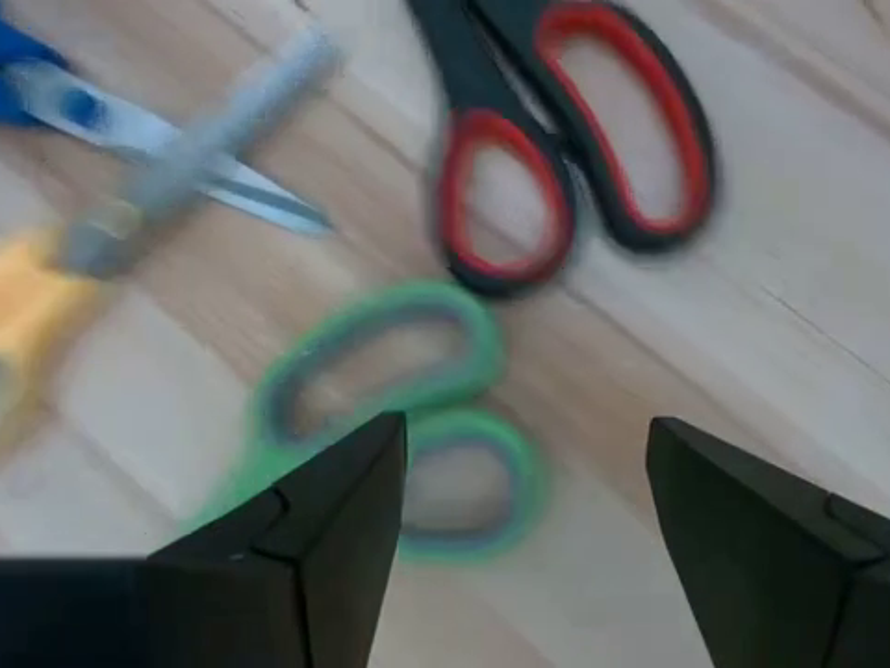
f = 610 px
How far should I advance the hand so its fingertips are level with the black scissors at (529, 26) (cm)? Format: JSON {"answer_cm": 7.9}
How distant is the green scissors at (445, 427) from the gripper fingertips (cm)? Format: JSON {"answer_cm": 5.6}
